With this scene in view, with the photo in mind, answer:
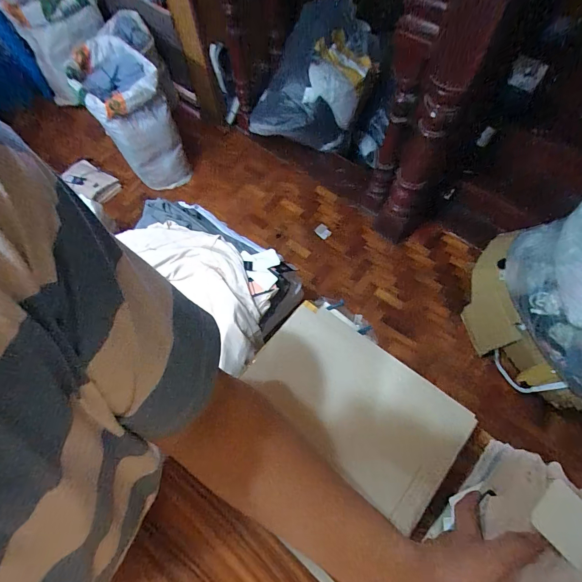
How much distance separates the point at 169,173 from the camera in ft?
5.042

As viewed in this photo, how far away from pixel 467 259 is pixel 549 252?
53.3 centimetres

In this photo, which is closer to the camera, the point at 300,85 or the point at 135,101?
the point at 135,101

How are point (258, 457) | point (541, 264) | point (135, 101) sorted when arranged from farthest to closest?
point (135, 101) > point (541, 264) > point (258, 457)

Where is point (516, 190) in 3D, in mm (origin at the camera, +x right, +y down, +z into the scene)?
(971, -433, 1453)

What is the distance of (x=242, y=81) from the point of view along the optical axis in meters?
1.600

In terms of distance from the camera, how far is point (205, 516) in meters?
0.462

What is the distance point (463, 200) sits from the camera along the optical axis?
4.905 ft

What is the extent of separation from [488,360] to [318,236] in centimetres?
89.2

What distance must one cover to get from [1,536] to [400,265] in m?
1.536

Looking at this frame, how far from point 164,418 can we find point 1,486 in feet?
0.395

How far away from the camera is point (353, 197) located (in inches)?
66.52

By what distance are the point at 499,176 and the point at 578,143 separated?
260 mm

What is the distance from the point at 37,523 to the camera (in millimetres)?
193

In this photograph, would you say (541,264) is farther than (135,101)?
No

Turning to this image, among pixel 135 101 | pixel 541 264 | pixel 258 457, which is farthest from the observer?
pixel 135 101

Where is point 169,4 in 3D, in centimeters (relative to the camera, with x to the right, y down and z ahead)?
(-49.7, -117.4, 137.8)

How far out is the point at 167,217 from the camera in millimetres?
946

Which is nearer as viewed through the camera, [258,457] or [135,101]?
[258,457]

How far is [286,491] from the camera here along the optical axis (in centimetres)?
29.7

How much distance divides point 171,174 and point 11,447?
1556 millimetres

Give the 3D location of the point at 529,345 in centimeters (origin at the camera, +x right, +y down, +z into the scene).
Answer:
(79.2, 18.0, 111.8)

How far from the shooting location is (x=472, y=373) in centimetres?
134.8
